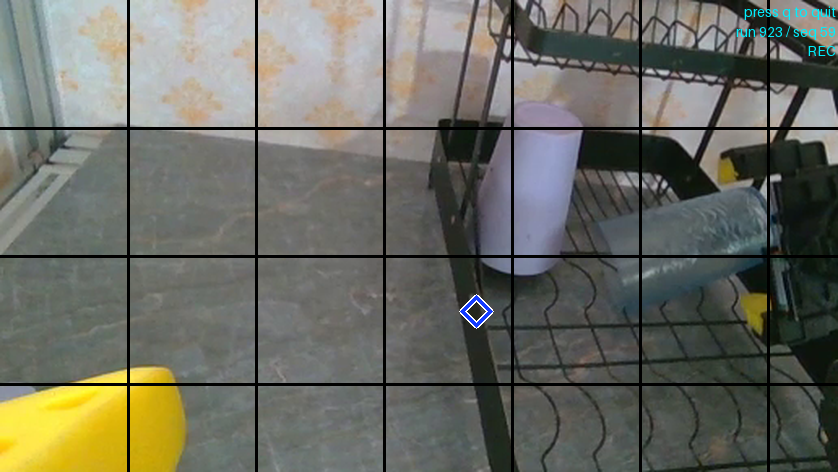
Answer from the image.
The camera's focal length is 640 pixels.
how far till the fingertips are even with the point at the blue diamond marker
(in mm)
282 mm

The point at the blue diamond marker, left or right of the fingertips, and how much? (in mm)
Left: 21 mm

